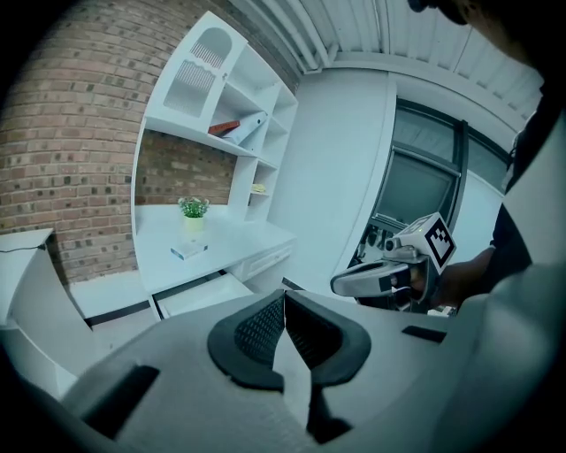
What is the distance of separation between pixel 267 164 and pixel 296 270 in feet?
3.741

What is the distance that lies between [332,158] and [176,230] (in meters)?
1.365

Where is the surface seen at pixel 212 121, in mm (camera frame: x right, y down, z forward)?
(-471, -690, 713)

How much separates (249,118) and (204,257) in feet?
2.895

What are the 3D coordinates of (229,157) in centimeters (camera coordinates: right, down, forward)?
(-44.5, -56.1, 101.7)

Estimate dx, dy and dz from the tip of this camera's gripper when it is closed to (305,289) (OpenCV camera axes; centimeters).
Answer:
(25.9, 71.2, 132.6)

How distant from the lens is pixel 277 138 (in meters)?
1.095

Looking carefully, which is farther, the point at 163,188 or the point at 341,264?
the point at 341,264

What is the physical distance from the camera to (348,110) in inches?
40.68

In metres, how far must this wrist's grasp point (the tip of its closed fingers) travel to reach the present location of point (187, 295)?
0.557

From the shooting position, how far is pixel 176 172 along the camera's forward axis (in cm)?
72.3

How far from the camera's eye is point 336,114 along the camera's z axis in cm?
109.4

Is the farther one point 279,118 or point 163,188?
point 279,118

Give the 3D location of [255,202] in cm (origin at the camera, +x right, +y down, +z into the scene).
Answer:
(-26.3, -20.7, 126.7)

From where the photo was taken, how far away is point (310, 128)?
4.045ft

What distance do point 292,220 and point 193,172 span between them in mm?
1018

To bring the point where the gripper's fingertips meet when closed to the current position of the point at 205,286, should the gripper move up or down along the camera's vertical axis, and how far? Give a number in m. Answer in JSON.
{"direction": "down", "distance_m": 0.221}

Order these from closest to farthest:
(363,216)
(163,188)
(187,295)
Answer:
(187,295) → (163,188) → (363,216)

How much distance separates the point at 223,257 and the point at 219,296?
210 millimetres

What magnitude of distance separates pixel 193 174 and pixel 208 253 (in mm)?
652

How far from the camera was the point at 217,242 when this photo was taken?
24.95 inches

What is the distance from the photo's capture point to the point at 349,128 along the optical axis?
105.9cm

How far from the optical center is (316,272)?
1361 millimetres

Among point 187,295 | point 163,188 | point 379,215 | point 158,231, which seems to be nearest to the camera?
point 187,295

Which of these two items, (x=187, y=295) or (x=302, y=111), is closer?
(x=187, y=295)

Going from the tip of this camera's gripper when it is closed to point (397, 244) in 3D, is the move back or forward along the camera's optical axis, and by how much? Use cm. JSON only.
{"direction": "forward", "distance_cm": 6.7}

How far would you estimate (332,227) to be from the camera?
4.077 ft
